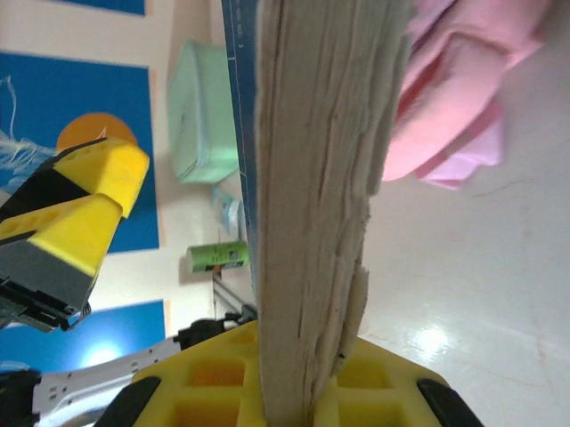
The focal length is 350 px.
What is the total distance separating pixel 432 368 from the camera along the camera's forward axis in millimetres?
299

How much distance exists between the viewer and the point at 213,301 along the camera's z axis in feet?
2.939

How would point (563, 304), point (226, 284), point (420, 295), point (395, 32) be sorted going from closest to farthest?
point (395, 32) → point (563, 304) → point (420, 295) → point (226, 284)

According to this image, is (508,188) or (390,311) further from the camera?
(390,311)

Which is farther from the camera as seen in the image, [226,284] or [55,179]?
[226,284]

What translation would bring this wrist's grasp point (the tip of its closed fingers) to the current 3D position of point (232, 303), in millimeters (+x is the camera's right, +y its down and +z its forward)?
(-110, 167, 672)

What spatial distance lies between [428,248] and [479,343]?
0.080 meters

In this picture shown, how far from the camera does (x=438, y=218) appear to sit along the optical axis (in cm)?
28.4

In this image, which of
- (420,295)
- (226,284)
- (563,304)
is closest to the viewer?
(563,304)

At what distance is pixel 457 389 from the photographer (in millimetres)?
278

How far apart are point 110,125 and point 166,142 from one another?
0.120 m

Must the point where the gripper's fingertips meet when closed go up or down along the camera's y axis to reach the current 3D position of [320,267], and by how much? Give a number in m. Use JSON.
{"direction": "up", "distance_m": 0.026}

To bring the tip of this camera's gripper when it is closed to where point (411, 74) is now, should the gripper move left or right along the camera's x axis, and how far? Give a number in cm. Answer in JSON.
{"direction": "right", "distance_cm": 7.9}

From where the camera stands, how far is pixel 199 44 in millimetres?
599

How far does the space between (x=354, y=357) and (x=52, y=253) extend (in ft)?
0.529

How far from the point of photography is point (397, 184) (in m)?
0.321

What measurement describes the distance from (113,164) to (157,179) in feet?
2.008

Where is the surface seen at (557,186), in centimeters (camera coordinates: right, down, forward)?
(16.6, -1.6, 20.8)

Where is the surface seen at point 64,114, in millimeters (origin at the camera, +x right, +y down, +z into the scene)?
(-449, -202, 713)

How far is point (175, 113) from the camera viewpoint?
0.748 m

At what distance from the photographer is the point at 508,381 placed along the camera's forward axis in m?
0.242

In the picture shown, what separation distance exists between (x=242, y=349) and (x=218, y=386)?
13 millimetres

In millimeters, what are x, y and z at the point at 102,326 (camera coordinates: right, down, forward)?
(-399, 256, 771)

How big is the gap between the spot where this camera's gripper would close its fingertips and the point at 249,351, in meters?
0.023

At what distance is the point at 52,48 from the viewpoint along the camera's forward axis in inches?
27.33

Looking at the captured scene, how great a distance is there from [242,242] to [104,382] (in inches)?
12.31

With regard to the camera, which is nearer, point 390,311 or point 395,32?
point 395,32
